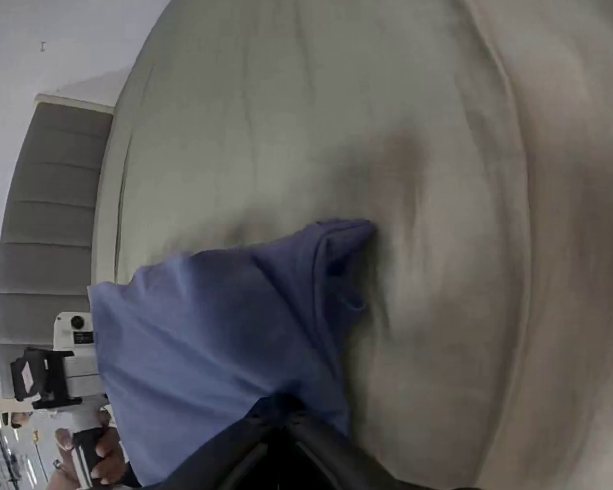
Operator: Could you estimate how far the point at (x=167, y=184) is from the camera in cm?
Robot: 23.4
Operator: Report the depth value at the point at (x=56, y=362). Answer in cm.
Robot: 14.8
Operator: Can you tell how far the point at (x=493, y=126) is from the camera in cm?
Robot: 7.1
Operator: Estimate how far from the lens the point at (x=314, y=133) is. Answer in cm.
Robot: 11.9
